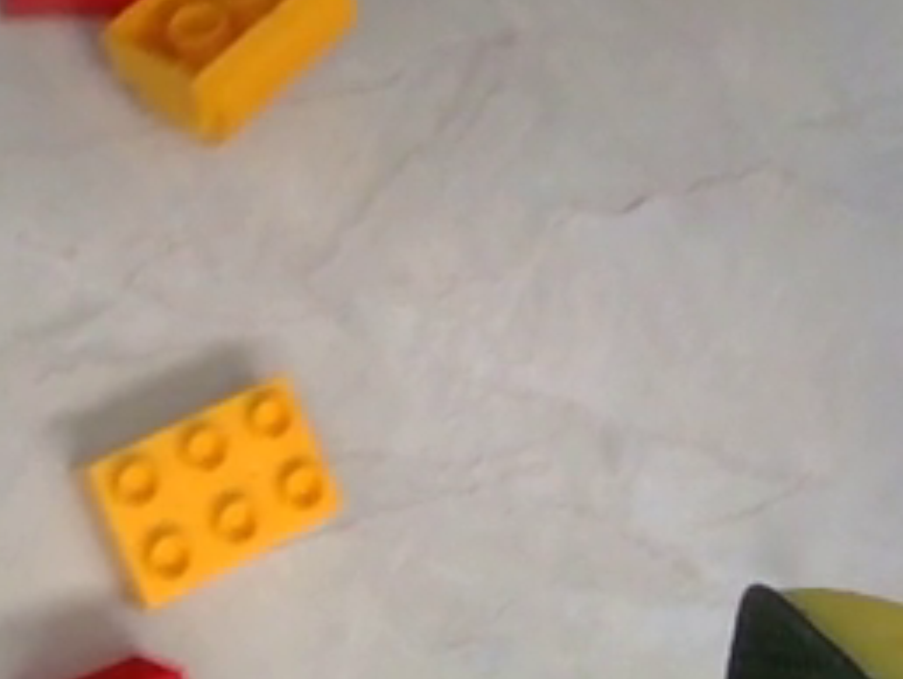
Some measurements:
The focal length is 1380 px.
Does the orange-yellow brick at x=229, y=481 measure under 2 cm across? Answer yes or no.

no

Assuming the camera doesn't move, which way should the orange-yellow brick at x=229, y=481 be pushed sideways so it sits in the horizontal centre of the image?

right

